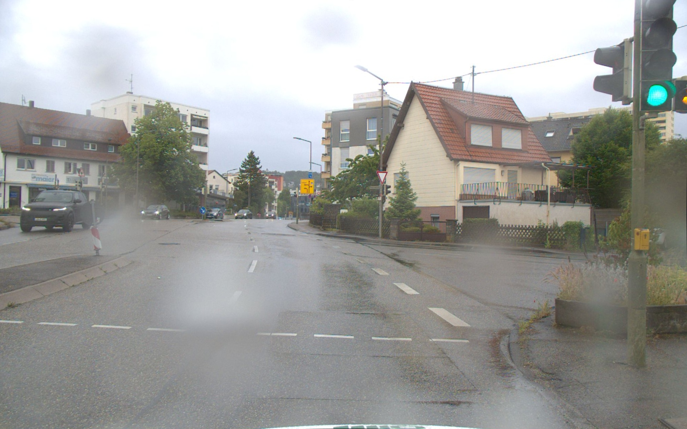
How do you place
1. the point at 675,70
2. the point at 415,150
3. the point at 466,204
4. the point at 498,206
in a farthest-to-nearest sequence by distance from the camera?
the point at 415,150 → the point at 466,204 → the point at 498,206 → the point at 675,70

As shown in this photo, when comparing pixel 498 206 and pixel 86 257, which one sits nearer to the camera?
pixel 86 257

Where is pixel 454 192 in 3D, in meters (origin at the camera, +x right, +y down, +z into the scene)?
(6.01, -1.00, 32.84)

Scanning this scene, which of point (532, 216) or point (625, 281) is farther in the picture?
point (532, 216)

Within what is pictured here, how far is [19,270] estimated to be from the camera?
11.2 meters

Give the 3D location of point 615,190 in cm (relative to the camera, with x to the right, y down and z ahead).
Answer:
(1818, -132, 3948)

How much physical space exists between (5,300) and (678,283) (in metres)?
9.20

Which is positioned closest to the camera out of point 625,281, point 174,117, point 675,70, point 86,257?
point 675,70

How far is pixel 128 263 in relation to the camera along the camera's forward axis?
1422cm

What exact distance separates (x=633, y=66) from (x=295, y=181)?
57335mm

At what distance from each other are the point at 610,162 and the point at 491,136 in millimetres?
10206

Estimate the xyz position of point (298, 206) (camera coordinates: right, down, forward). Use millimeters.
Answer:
(-4473, -414, 51265)

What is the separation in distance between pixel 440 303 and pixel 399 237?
70.0ft

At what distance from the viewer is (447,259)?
711 inches

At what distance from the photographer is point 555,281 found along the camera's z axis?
26.7 feet

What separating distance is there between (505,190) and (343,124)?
109 feet

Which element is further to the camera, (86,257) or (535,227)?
(535,227)

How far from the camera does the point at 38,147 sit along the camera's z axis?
70.5 metres

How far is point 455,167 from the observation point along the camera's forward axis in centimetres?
3290

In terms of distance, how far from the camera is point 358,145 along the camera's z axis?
63.7 m

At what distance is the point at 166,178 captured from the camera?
71457 millimetres

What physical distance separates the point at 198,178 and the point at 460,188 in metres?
50.0

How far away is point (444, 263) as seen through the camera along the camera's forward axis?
16.9m
